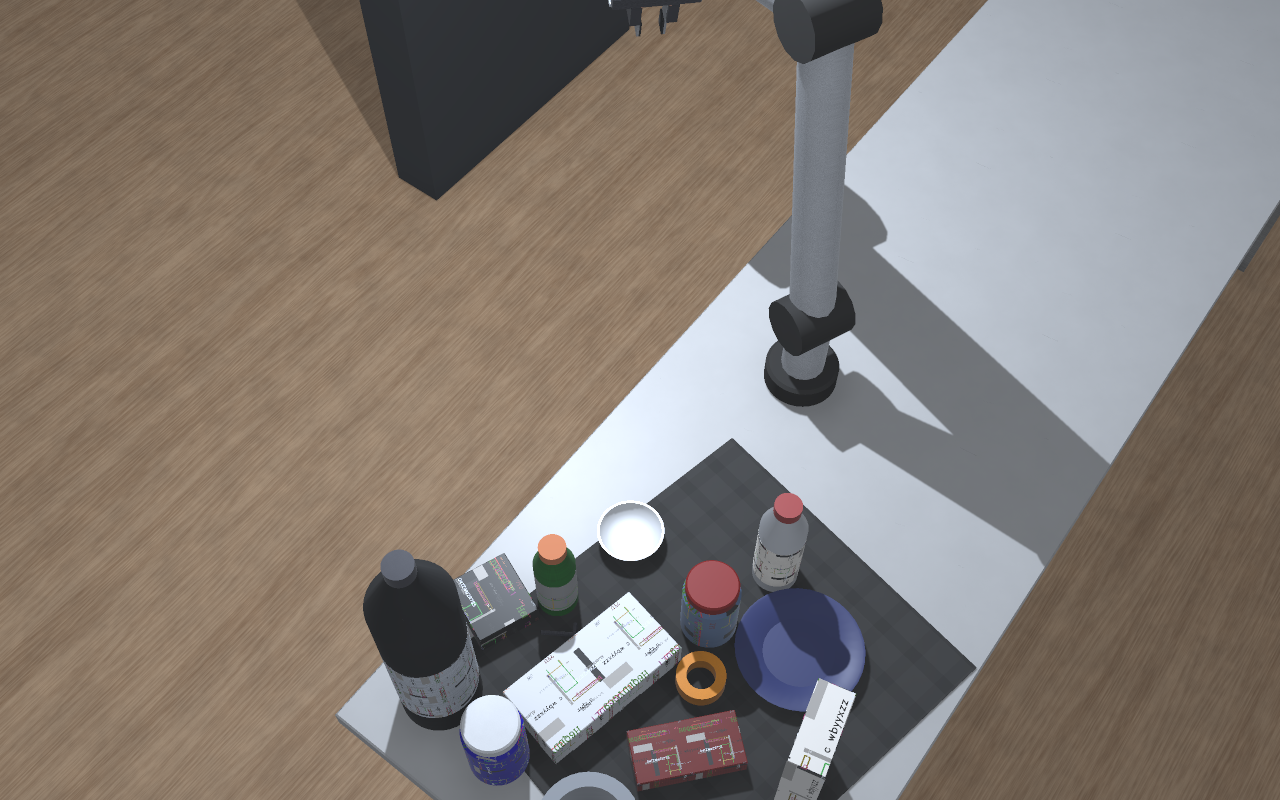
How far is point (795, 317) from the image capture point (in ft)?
4.766

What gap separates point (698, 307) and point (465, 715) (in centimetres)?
138.2

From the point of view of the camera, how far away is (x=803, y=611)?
1.419 meters

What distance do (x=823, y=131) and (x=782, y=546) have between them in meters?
0.431

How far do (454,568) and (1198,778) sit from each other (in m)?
1.255

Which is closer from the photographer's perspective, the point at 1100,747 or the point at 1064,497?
the point at 1064,497

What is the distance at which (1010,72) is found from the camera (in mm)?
1908

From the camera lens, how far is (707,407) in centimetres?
157.8

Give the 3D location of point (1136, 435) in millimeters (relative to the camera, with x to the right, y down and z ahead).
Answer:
(919, 66, 2353)

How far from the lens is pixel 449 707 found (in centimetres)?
130.2

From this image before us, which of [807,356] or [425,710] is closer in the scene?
[425,710]

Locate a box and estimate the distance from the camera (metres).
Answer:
[593, 676], 1.344 metres

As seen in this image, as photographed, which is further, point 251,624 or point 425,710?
point 251,624

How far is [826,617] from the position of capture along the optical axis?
1.413 metres

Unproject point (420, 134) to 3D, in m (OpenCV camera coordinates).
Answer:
(-0.432, -0.523, 2.504)

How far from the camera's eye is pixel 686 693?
4.445 feet

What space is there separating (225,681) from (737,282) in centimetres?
109.3

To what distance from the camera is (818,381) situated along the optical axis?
1558 mm
